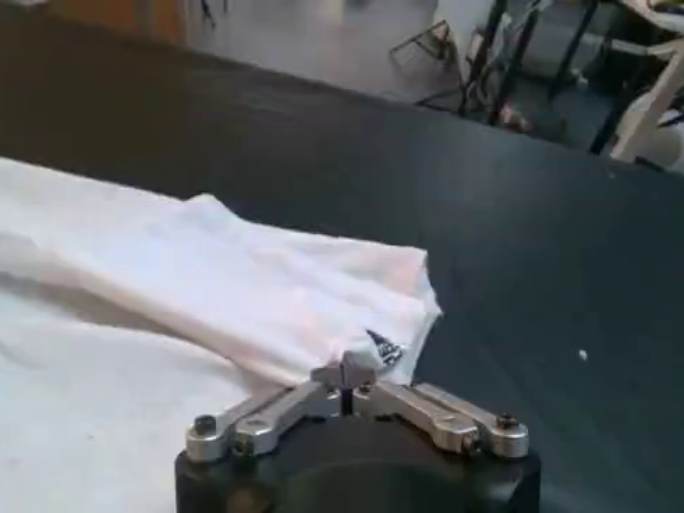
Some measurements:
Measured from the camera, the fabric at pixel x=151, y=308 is 0.242 meters away.
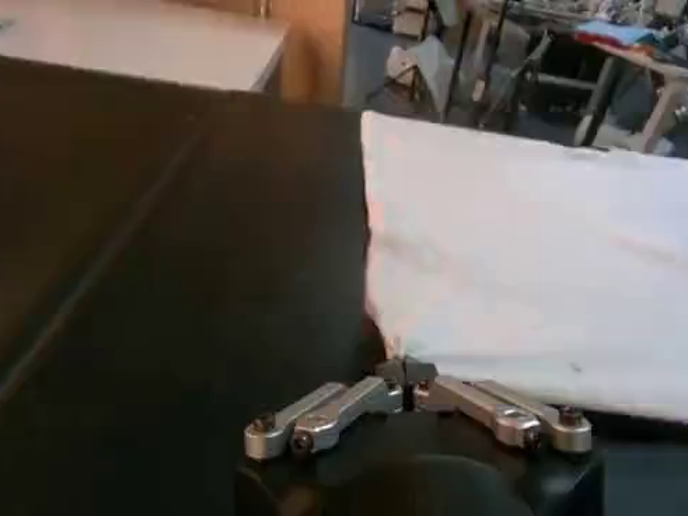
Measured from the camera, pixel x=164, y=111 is 0.543 meters away.
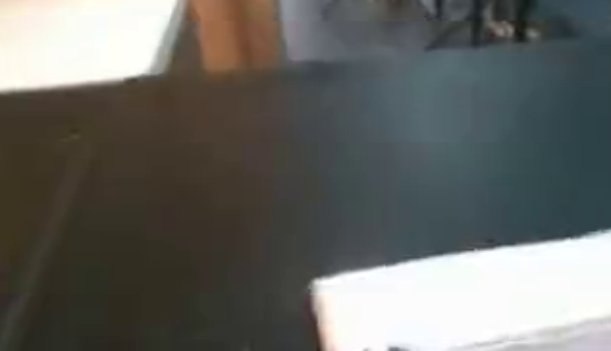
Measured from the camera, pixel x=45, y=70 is 0.687 meters away.
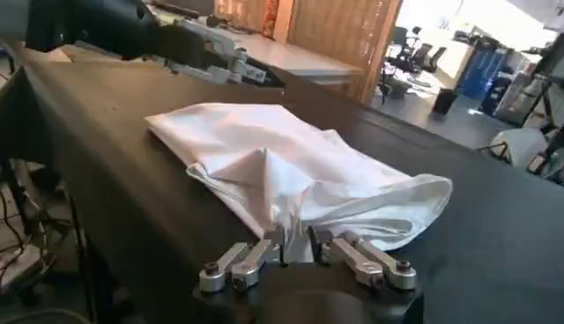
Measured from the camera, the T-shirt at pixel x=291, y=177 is 0.258 meters away.
